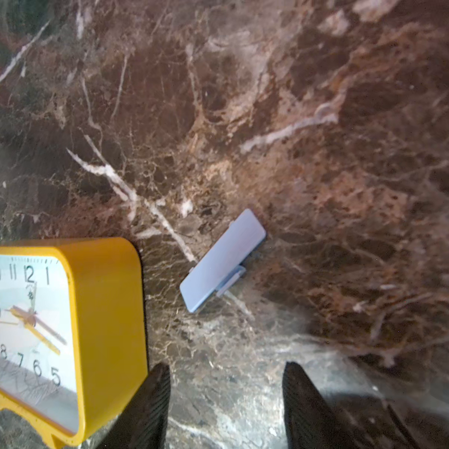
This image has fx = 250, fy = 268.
The yellow clock's position minus the fingertip position, in camera axes x right, y down, z forward, units of centimetres: what is it? (-10.2, -1.5, 5.5)
